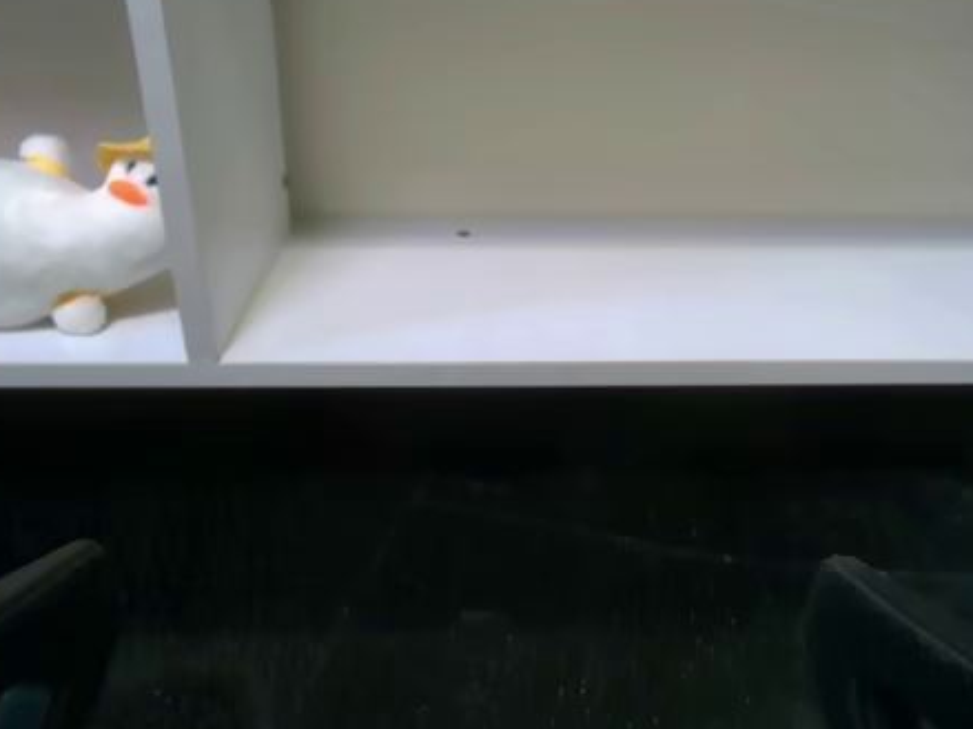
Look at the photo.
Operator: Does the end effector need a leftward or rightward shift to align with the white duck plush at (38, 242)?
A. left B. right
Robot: A
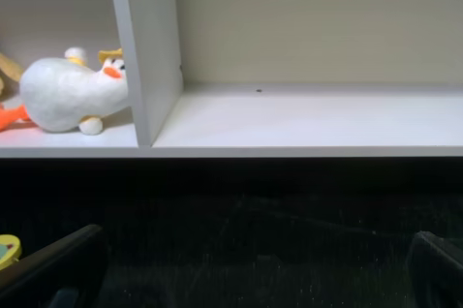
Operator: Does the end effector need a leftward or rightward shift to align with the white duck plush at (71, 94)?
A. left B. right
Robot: A
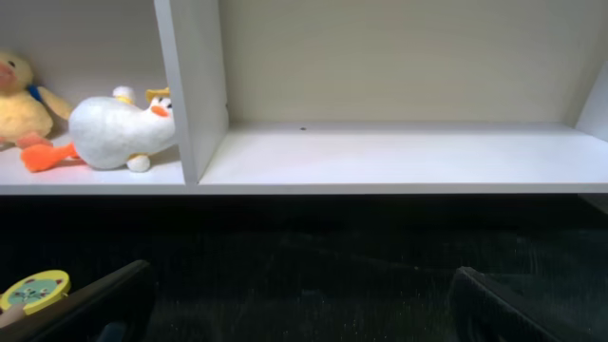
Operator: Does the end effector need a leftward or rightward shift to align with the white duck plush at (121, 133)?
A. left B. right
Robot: A
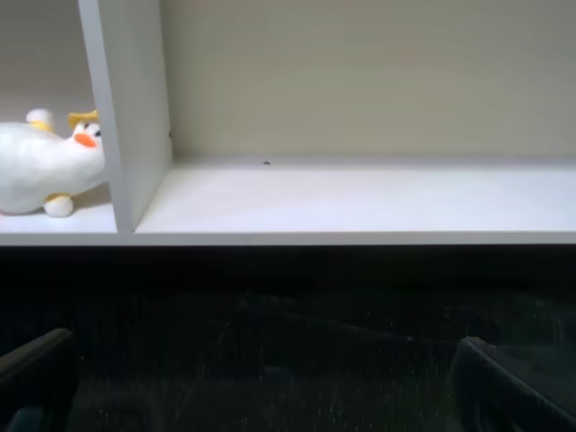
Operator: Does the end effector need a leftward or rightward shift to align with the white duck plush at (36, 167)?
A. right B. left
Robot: B
